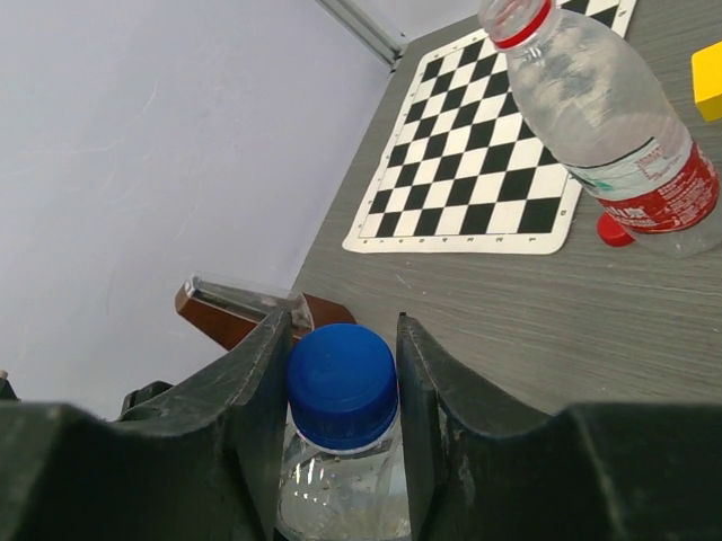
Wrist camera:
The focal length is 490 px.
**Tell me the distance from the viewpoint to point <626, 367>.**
Around 33.6 centimetres.

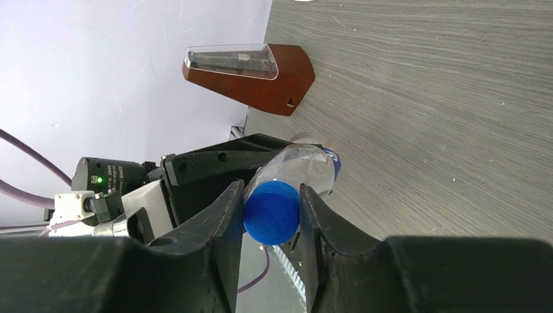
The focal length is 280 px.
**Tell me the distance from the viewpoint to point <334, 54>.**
Around 42.6 centimetres.

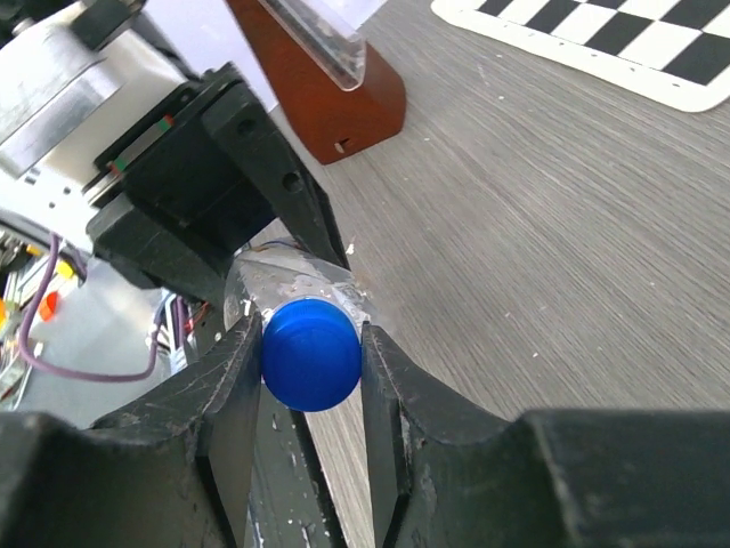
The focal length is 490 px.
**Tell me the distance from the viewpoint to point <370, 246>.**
Around 44.8 centimetres.

